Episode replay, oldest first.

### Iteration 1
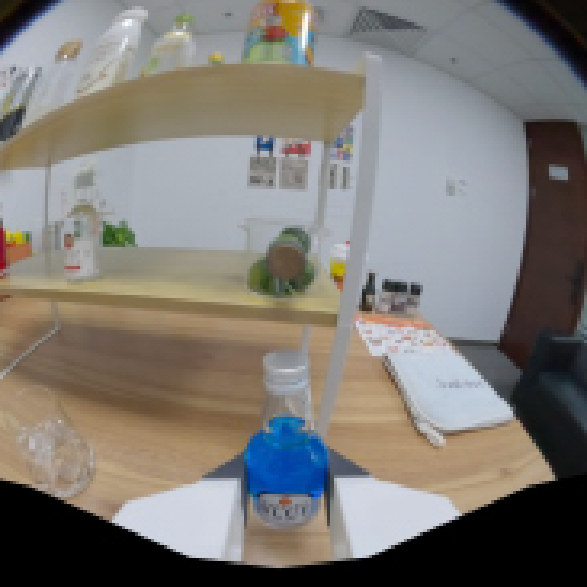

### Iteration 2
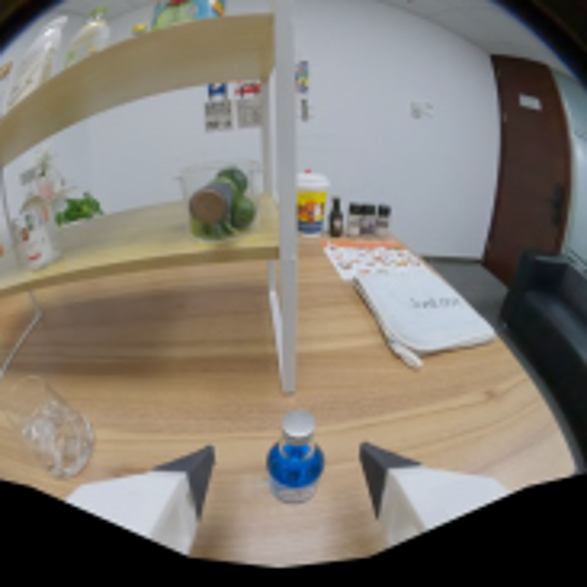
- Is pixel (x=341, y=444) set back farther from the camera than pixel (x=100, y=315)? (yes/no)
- No.
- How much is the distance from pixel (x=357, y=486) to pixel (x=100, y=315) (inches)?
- 17.5 inches.
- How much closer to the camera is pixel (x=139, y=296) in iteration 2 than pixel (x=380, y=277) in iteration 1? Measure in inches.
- 66.3 inches.
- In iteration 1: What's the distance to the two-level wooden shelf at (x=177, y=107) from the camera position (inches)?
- 7.7 inches.
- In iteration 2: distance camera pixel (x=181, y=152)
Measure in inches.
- 65.9 inches.
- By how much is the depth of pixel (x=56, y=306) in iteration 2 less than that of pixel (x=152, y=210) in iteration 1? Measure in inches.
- 58.5 inches.
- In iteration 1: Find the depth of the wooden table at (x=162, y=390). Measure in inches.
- 12.3 inches.
